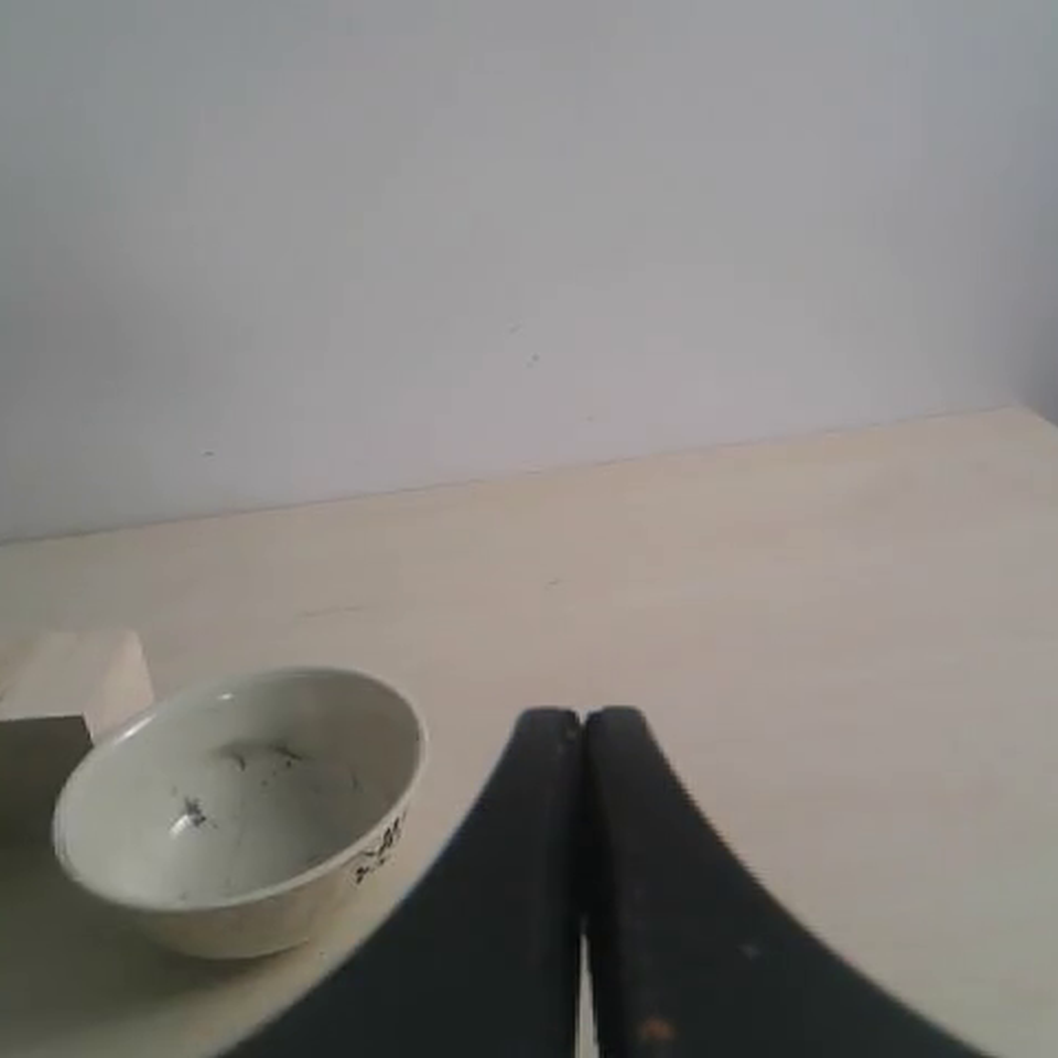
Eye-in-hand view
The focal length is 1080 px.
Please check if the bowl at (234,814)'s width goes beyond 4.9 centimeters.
Yes.
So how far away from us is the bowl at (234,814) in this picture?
42.4 centimeters.
